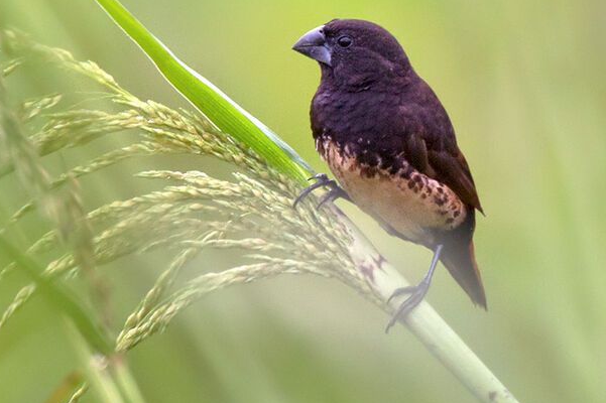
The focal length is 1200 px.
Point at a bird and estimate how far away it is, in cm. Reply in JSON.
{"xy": [392, 151], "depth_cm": 34.3}
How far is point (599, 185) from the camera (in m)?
0.33
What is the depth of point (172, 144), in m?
0.26
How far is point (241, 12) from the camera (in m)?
0.45
